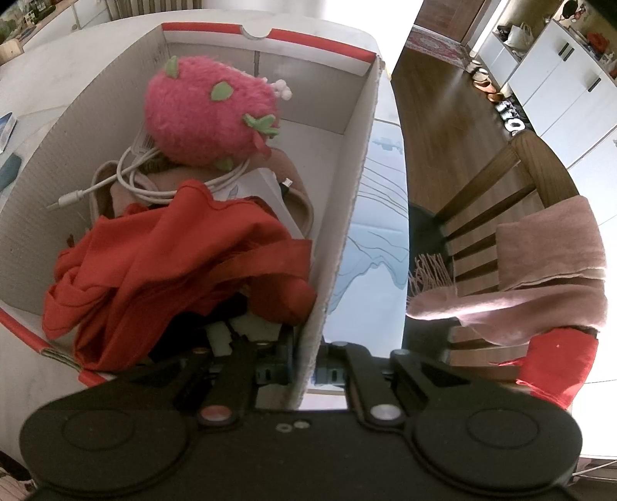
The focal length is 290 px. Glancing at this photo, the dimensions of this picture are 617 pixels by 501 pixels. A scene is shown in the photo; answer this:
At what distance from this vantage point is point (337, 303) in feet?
0.691

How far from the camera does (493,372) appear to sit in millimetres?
362

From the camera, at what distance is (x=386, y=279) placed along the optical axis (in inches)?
8.63

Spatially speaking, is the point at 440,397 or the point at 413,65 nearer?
the point at 440,397

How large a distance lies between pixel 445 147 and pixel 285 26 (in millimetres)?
1177

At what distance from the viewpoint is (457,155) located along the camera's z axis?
1.225m

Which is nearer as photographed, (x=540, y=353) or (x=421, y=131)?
(x=540, y=353)

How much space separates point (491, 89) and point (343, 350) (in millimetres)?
2228

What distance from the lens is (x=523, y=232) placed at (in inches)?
13.59

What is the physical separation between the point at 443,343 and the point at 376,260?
1.220 feet

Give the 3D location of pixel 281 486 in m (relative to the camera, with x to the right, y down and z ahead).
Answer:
(-0.004, 0.037, 0.036)

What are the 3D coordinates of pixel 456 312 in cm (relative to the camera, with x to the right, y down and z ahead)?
(24.1, 8.5, 41.5)

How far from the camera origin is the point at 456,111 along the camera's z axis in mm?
1359

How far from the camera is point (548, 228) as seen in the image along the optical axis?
0.300m

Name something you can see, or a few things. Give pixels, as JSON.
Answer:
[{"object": "white cable", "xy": [127, 181]}, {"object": "box", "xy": [347, 200]}, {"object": "chair", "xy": [498, 181]}]

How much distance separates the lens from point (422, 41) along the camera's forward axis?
165.5cm

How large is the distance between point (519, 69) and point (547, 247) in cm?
165.5

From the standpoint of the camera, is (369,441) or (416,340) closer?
(369,441)
